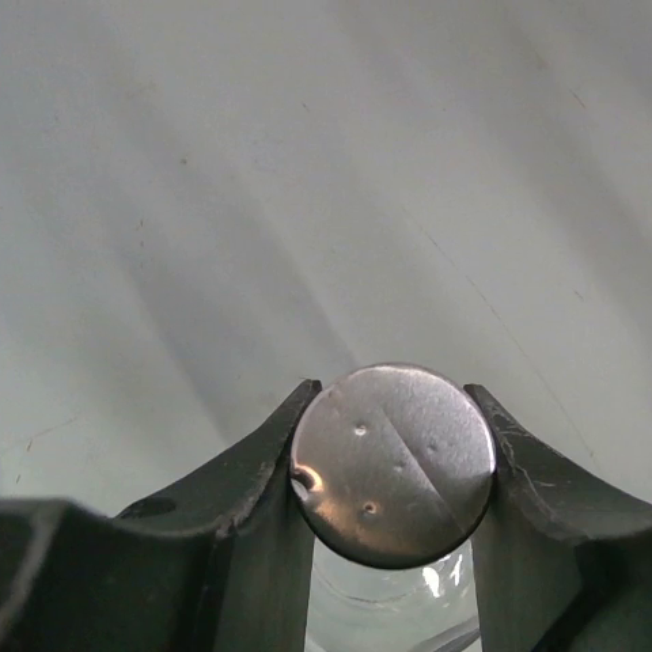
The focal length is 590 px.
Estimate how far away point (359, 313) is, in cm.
40.3
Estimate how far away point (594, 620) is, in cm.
5.5
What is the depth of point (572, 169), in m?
0.486
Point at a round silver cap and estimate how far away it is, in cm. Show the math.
Pixel: (393, 462)
Edges: (393, 364), (393, 568)
Span in pixels = 568 − 364 = 204 px
Real span ≈ 3.5 cm
Distance = focal length × real span ÷ span in pixels = 590 × 3.5 ÷ 204 = 10.1 cm
